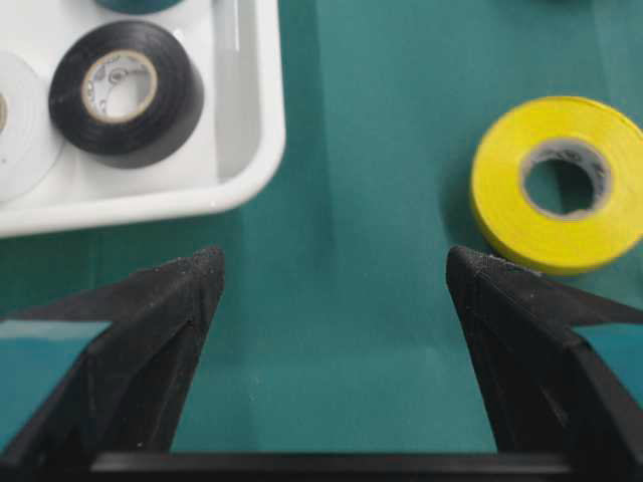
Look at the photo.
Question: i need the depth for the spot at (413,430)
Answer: 26.6 centimeters from the camera.

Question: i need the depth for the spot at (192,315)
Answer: 14.6 centimeters from the camera.

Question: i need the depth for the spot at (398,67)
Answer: 31.2 centimeters from the camera.

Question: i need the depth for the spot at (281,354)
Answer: 28.2 centimeters from the camera.

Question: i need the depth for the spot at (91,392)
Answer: 9.7 centimeters from the camera.

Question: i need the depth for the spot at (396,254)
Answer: 28.7 centimeters from the camera.

